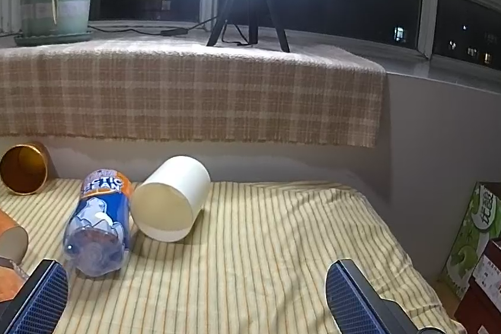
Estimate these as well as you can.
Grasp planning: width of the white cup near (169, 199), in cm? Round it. About 7 centimetres.
